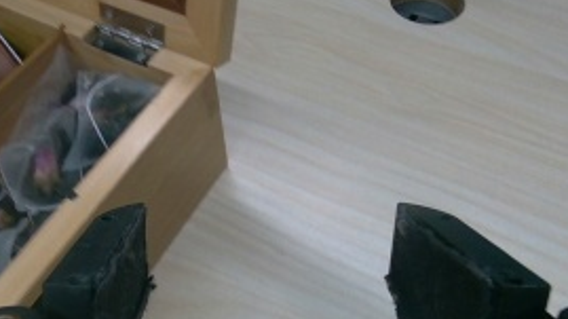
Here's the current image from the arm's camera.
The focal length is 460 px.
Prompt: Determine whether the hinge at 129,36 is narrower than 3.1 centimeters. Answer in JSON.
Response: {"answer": true}

